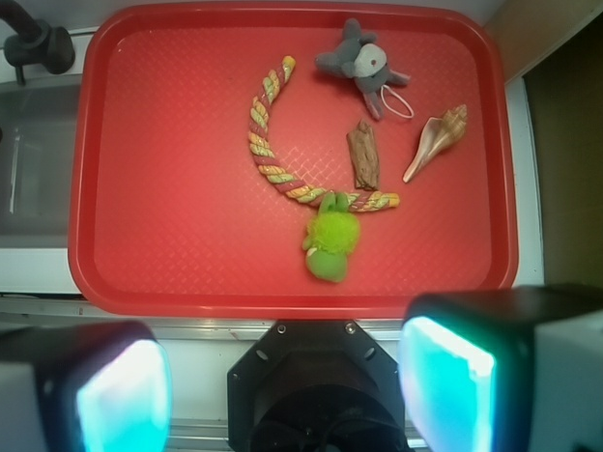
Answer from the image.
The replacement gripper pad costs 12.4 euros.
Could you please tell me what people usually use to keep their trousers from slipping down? A belt
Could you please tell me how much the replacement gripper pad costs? 12.4 euros
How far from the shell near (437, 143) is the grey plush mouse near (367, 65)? As the crow flies, the grey plush mouse near (367, 65) to the shell near (437, 143) is 9.4 cm.
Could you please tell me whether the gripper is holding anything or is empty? It is empty
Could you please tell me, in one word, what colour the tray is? Red
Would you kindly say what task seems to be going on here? A robot gripper seems to be about to pick up or sort small objects lying on a tray.
